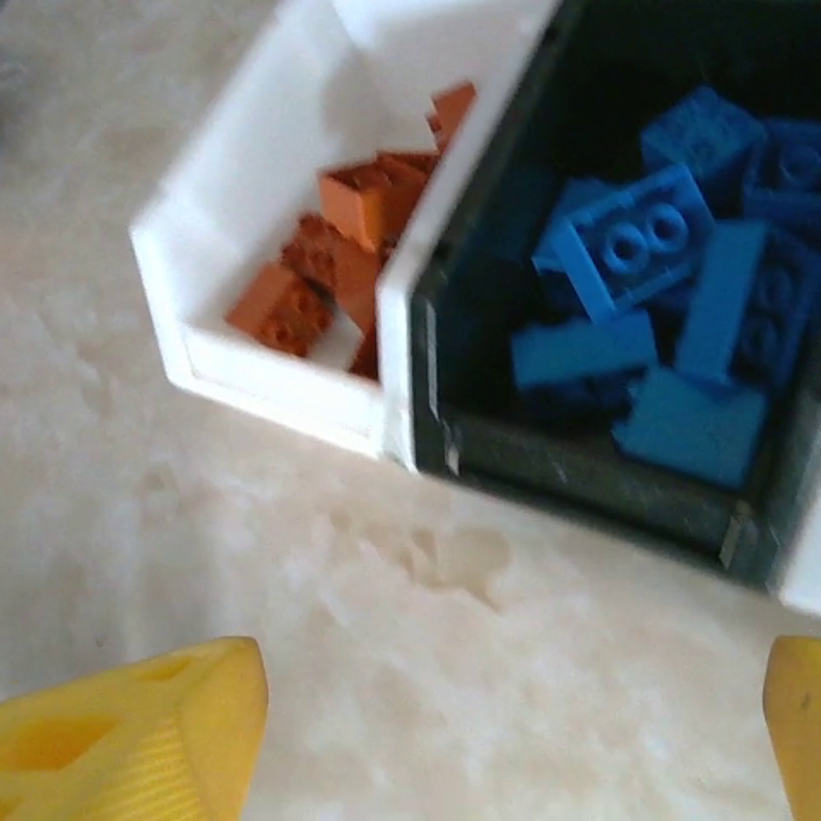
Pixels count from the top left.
Prompt: Along the image's horizontal, which way should someone push the blue brick seen at [803, 171] to move it toward the blue lego seen at [631, 243], left or right?
Response: left

Prompt: After a horizontal flip of the picture, which one should I tell a viewer is the rightmost, the blue lego seen at [631, 243] or the blue brick seen at [803, 171]?
Response: the blue lego

